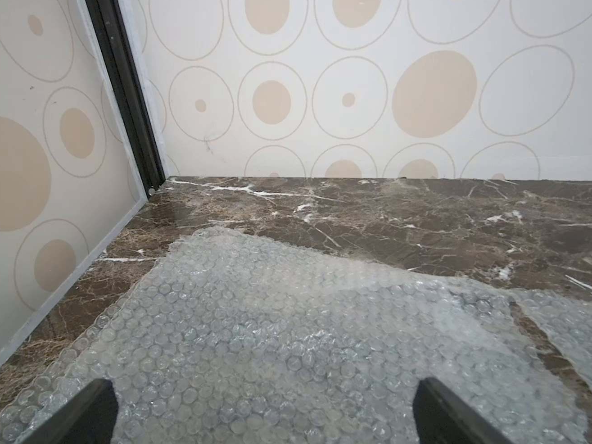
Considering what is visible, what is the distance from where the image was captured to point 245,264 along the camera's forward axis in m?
0.29

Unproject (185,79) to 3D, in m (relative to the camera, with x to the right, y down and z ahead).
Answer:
(-0.168, -0.201, 0.442)

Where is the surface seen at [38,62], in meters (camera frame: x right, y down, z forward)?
(-0.287, -0.167, 0.308)

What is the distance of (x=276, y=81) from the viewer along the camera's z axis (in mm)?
438

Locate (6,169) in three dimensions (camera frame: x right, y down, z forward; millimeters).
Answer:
(-292, -50, 275)

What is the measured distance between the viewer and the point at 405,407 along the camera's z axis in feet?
0.64

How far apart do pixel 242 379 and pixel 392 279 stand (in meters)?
0.15

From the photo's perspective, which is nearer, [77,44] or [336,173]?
[77,44]

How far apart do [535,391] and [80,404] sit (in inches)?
10.11

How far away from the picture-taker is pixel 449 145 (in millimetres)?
470

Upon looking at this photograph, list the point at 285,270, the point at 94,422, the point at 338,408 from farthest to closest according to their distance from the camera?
the point at 285,270 > the point at 338,408 > the point at 94,422

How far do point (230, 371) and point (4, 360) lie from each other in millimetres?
248

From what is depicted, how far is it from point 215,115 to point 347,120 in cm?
20.2

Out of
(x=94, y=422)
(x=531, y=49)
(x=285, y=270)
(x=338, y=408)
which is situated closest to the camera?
(x=94, y=422)

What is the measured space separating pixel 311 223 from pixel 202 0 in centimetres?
31.2

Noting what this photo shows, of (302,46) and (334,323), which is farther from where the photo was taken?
(302,46)

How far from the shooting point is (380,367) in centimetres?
21.3

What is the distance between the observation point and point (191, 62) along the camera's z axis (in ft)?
1.41

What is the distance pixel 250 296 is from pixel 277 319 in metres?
0.03

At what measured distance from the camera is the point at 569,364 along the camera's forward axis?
0.23 m

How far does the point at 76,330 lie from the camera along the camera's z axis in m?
0.24

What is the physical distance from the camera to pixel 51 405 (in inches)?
6.55

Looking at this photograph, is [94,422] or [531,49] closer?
[94,422]
